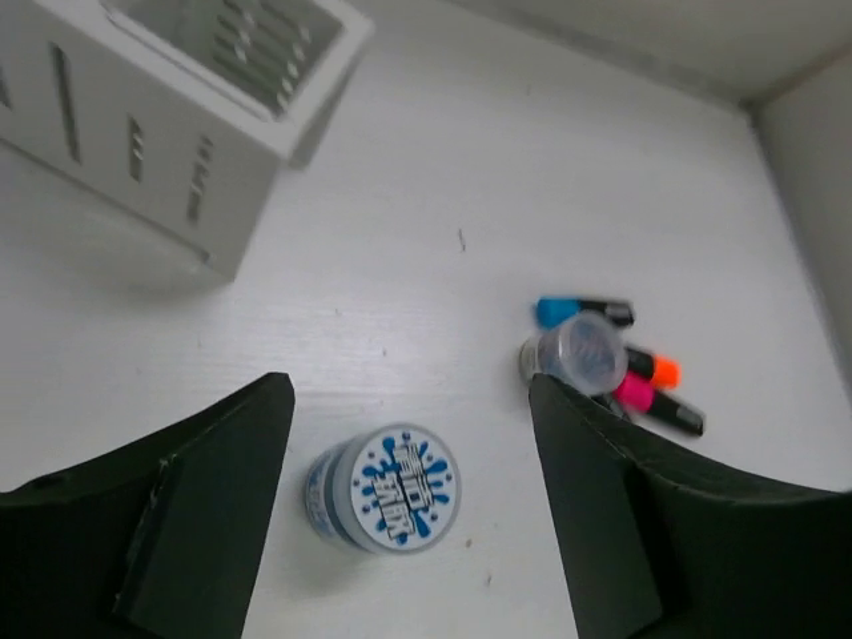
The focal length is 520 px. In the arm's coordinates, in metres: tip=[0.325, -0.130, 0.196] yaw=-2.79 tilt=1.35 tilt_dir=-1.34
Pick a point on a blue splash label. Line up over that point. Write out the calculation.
Blue splash label: pixel (406, 493)
Going straight down, the gripper lands at: (271, 474)
Error right in the picture ≈ 0.053 m
Error up in the picture ≈ -0.015 m
Picture right, in the arm's axes = (cos(yaw), sin(yaw)) = (cos(-2.79), sin(-2.79)) = (-0.939, -0.344)
Picture up, in the arm's axes = (-sin(yaw), cos(yaw)) = (0.344, -0.939)
Move = error right * picture right + error up * picture up = 0.053 * (-0.939, -0.344) + (-0.015) * (0.344, -0.939) = (-0.055, -0.004) m
Goal = tip + move = (0.325, -0.130) + (-0.055, -0.004) = (0.270, -0.134) m
Length of the move = sqrt((-0.055)^2 + (-0.004)^2) = 0.055 m
Lined up already (within 0.02 m)? 0.055 >= 0.02, so no
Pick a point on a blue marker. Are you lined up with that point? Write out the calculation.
Blue marker: pixel (551, 309)
Going straight down, the gripper lands at: (271, 474)
Error right in the picture ≈ 0.201 m
Error up in the picture ≈ 0.140 m
Picture right, in the arm's axes = (cos(yaw), sin(yaw)) = (cos(-2.79), sin(-2.79)) = (-0.939, -0.344)
Picture up, in the arm's axes = (-sin(yaw), cos(yaw)) = (0.344, -0.939)
Move = error right * picture right + error up * picture up = 0.201 * (-0.939, -0.344) + 0.140 * (0.344, -0.939) = (-0.141, -0.201) m
Goal = tip + move = (0.325, -0.130) + (-0.141, -0.201) = (0.184, -0.331) m
Length of the move = sqrt((-0.141)^2 + (-0.201)^2) = 0.246 m
Lined up (within 0.02 m)? 0.246 >= 0.02, so no
